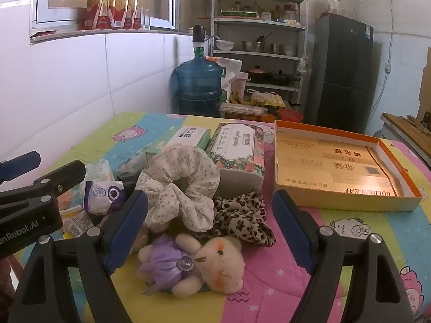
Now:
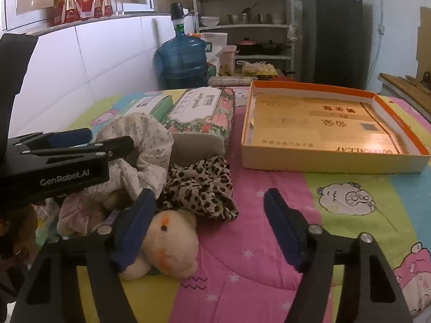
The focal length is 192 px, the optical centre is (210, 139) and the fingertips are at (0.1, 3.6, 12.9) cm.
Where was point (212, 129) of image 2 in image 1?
[255, 169]
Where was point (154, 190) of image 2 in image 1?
[209, 220]
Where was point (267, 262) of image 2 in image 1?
[295, 279]
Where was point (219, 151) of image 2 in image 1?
[256, 188]
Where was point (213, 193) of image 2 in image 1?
[257, 224]
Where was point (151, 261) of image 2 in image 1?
[204, 280]
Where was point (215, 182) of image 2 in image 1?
[256, 214]
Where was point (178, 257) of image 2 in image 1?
[232, 276]
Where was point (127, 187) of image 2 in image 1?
[185, 218]
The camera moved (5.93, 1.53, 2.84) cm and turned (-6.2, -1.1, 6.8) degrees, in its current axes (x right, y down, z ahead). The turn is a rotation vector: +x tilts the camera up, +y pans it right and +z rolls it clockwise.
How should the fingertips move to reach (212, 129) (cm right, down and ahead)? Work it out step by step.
In image 1: (255, 169)
Lens distortion: small
Without the rotation = (255, 169) rotated by (6.2, 1.1, -6.8) degrees = (260, 142)
Parallax in x = 260 - 212 = 48 px
Pixels from centre = 260 - 210 = 50 px
Depth = (focal length × move right - pixels from centre × move ahead) / parallax = (192 × 5.93 - 50 × 2.84) / 48 = (1138.56 - 142) / 48 = 996.56 / 48 = 20.8 cm
Right of the camera = (x - centre x) × depth / focal length = (212 - 210) × 20.8 / 192 = 0.2 cm
Down from the camera = (y - centre y) × depth / focal length = (129 - 139) × 20.8 / 192 = -1.1 cm
From the fingertips = (right, down, depth) - fingertips = (0.2, -1.1, 20.8) - (0.1, 3.6, 12.9) = (0.1, -4.7, 7.9) cm
Between the fingers? no
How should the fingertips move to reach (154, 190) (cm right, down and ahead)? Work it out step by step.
In image 1: (209, 220)
Lens distortion: small
Without the rotation = (209, 220) rotated by (6.2, 1.1, -6.8) degrees = (221, 196)
Parallax in x = 221 - 154 = 67 px
Pixels from centre = 221 - 210 = 11 px
Depth = (focal length × move right - pixels from centre × move ahead) / parallax = (192 × 5.93 - 11 × 2.84) / 67 = (1138.56 - 31.24) / 67 = 1107.32 / 67 = 16.5 cm
Right of the camera ≈ -5.1 cm
Down from the camera ≈ 4.7 cm
From the fingertips = (right, down, depth) - fingertips = (-5.1, 4.7, 16.5) - (0.1, 3.6, 12.9) = (-5.2, 1.1, 3.6) cm
Between the fingers? no
